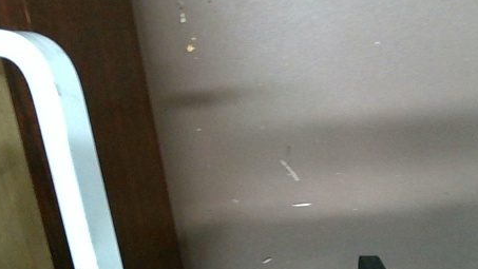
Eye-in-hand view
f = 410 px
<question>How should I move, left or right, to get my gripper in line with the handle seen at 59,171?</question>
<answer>Left.</answer>
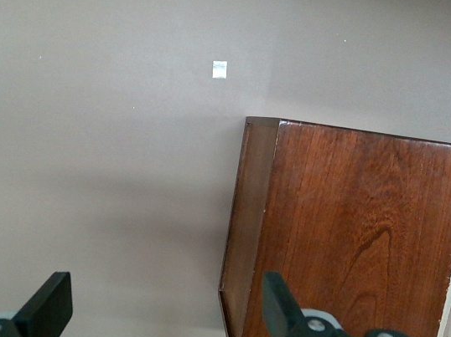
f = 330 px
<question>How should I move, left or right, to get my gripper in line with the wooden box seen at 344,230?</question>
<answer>Right.</answer>
